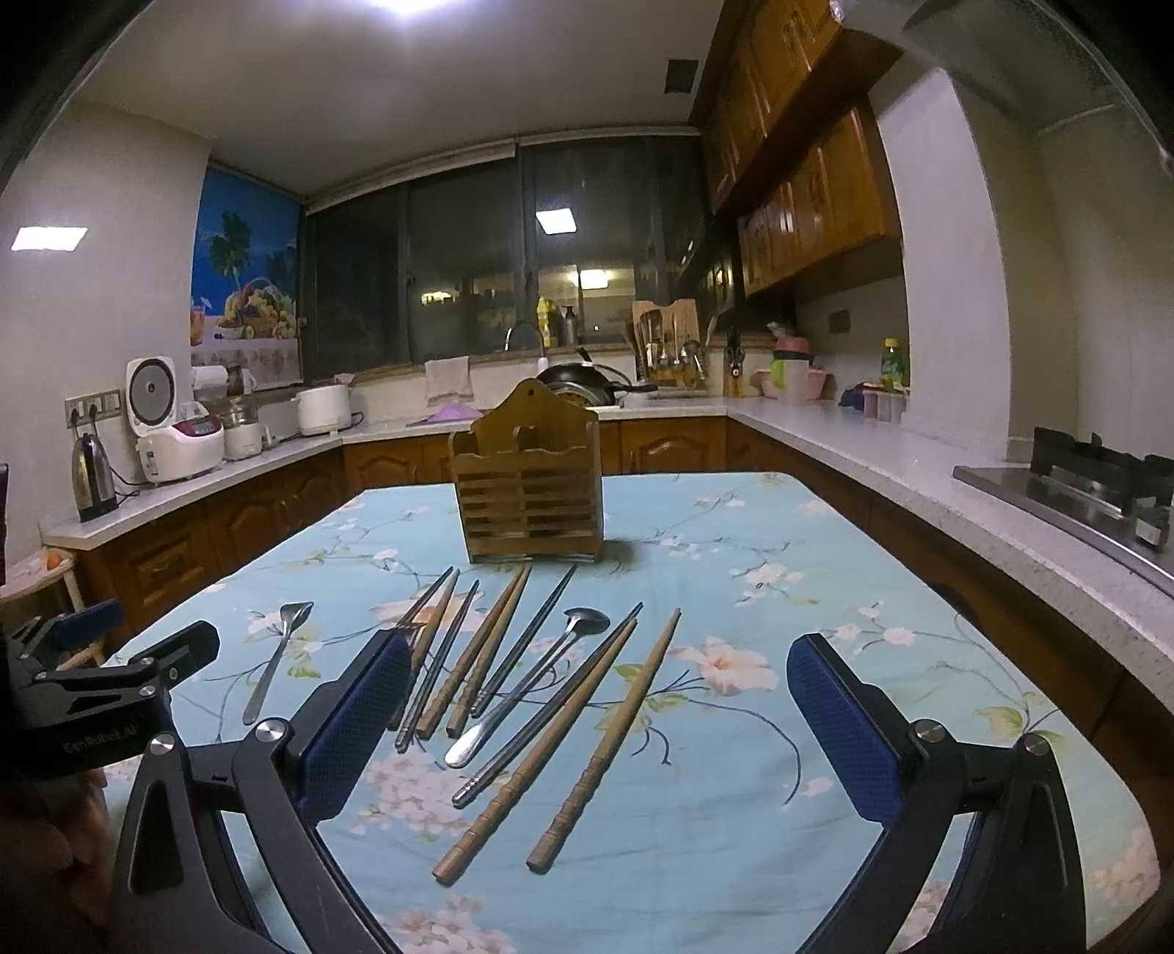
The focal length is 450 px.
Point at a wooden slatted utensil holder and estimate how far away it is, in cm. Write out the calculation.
Position in the image: (529, 490)
Edges: (451, 473), (601, 467)
Span in pixels = sqrt((601 - 451)^2 + (473 - 467)^2) = 150 px
Actual span: about 15.2 cm
Depth = focal length * actual span / span in pixels = 450 * 15.2 / 150 = 45.6 cm
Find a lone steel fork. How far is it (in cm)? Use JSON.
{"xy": [276, 659], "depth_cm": 28.2}
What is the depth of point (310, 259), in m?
1.963
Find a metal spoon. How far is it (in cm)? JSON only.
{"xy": [530, 683], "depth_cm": 27.2}
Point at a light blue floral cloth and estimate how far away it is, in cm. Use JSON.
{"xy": [734, 845], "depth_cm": 14.5}
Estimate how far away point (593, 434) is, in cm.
42.7
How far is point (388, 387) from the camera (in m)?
2.036
